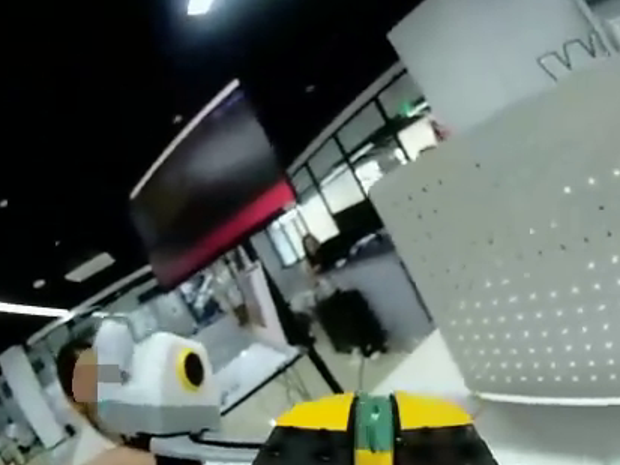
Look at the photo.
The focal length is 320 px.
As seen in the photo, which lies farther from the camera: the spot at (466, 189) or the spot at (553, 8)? The spot at (553, 8).
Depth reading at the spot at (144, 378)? 0.151 m.
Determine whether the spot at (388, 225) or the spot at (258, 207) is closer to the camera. The spot at (388, 225).
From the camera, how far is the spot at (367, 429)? 0.085 m.
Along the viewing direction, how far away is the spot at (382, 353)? 2.566 m.
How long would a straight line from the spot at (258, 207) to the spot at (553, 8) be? 2.725 m.
